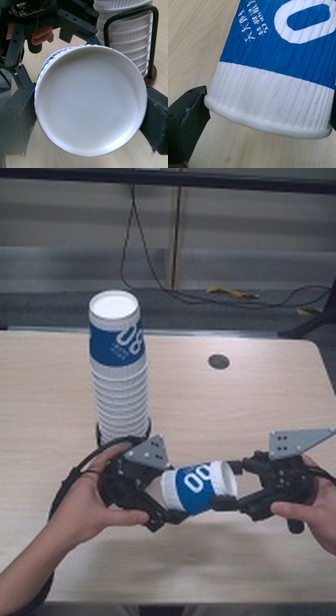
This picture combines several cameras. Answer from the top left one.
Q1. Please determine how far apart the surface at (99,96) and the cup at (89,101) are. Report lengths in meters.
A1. 0.006 m

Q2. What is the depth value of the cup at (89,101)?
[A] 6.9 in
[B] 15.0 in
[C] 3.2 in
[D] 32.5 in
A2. [C] 3.2 in

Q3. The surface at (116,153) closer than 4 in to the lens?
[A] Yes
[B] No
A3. [B] No

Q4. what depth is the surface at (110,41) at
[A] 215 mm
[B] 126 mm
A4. [A] 215 mm

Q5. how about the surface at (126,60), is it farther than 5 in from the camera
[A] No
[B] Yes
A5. [A] No

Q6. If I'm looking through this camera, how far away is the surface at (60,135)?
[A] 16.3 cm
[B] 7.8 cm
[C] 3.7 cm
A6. [B] 7.8 cm

